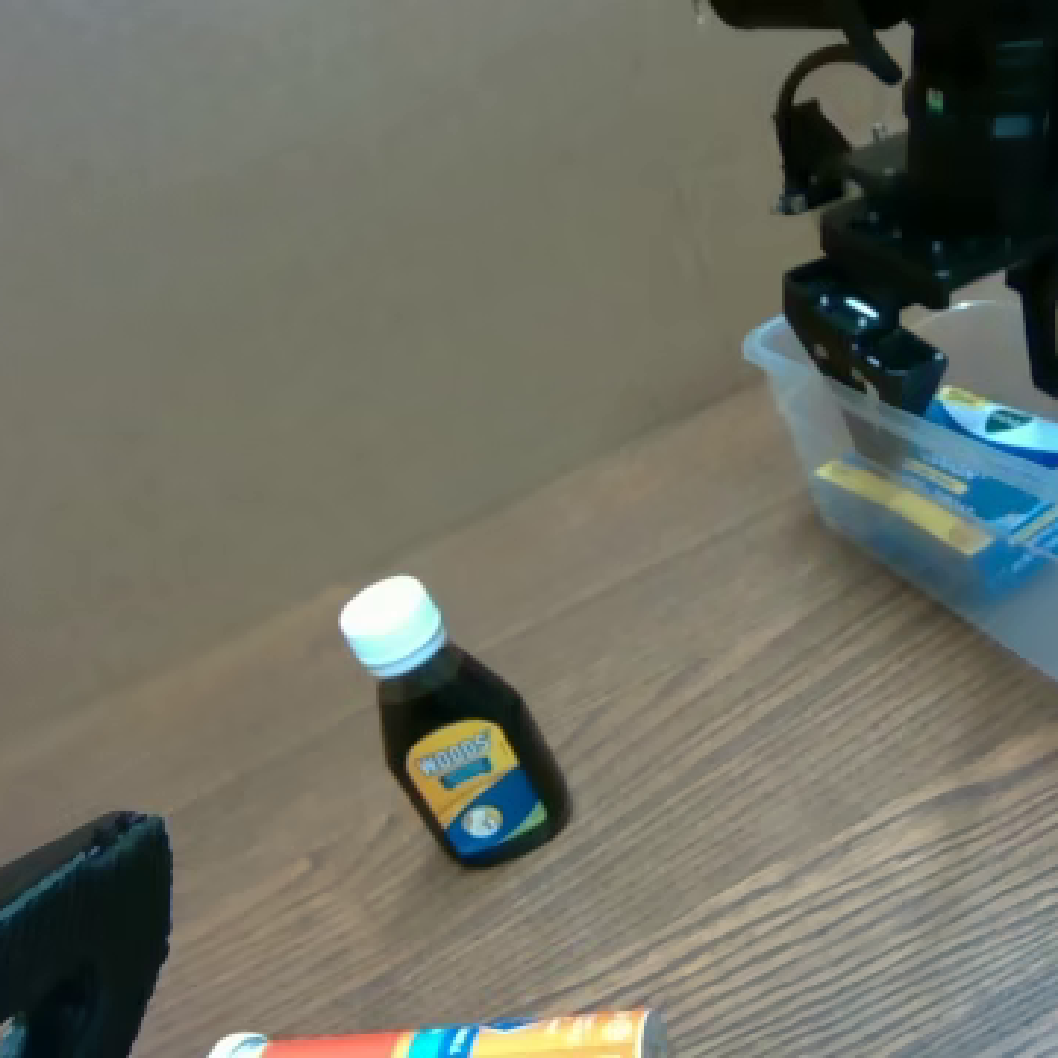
need width of the bottle at x=474, y=765
[centimeters]
Close to 4.8 cm.
Estimate how far from the lens the bottle at x=474, y=765 is. [centimeters]
32.6 cm from the camera.
